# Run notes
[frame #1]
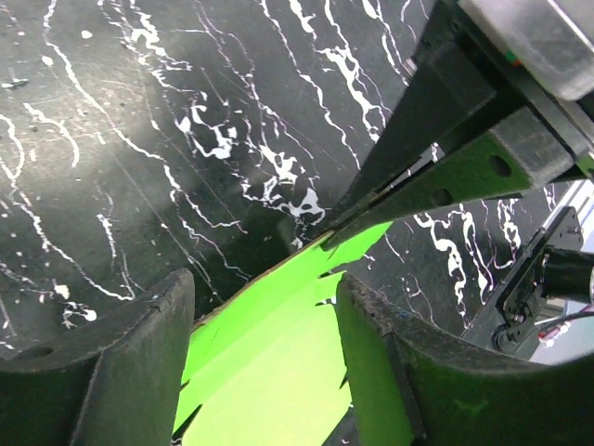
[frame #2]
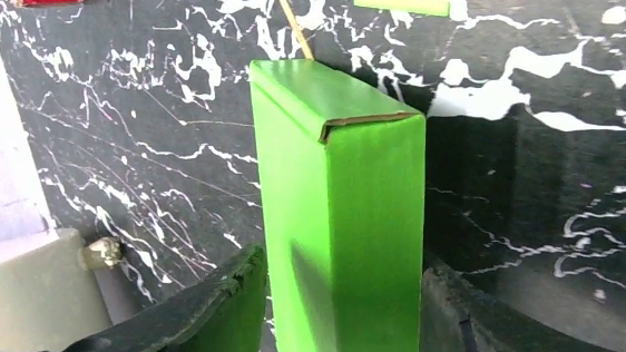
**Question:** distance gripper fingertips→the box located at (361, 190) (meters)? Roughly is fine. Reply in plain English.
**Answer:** The gap from the gripper tips to the box located at (361, 190) is around 0.04 m.

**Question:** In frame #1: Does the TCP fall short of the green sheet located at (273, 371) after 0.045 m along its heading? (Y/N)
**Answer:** N

